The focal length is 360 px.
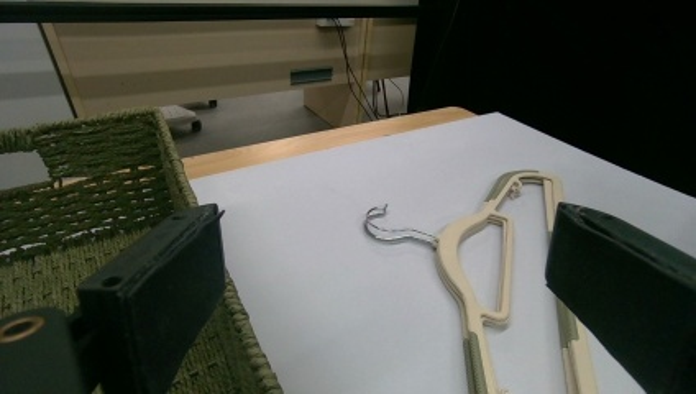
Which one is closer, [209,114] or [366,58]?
[366,58]

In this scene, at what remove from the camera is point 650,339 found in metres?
0.066

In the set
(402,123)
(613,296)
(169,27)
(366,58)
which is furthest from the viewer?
(366,58)

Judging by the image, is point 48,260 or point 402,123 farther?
point 402,123

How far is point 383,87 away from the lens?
2050 millimetres

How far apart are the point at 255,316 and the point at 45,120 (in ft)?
4.185

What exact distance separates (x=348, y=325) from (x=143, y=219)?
230mm

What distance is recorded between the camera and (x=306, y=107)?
2264 millimetres

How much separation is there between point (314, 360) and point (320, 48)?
5.042ft

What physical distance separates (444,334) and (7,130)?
1.208 feet

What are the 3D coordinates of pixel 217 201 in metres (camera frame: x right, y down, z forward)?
(-0.150, 0.005, 0.407)

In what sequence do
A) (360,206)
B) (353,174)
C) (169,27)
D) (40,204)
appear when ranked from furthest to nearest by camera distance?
(169,27), (353,174), (360,206), (40,204)

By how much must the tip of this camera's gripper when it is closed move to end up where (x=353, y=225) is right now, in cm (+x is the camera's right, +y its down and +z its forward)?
(-0.4, 2.4, 27.8)

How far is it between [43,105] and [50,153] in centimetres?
112.4

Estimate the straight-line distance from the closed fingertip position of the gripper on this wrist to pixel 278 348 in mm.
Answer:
194

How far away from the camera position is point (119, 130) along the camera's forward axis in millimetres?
304

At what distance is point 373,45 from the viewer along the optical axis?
5.586ft

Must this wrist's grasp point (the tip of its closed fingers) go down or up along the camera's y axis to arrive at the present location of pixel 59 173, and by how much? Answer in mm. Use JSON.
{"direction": "up", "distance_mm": 27}

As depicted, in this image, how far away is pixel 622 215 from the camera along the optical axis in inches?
17.41

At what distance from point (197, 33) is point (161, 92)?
0.257 metres

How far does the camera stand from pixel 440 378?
0.835ft

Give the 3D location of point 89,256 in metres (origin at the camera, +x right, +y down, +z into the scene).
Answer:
(-0.230, 0.053, 0.313)

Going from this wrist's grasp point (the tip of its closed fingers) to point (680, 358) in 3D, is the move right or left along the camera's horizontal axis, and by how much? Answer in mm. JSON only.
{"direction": "right", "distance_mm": 48}

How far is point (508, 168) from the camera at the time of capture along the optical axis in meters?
0.527

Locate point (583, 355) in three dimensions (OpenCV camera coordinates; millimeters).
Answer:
(183, 124, 275)

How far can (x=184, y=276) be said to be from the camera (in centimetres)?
7.4

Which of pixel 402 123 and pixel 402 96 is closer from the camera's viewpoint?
pixel 402 123
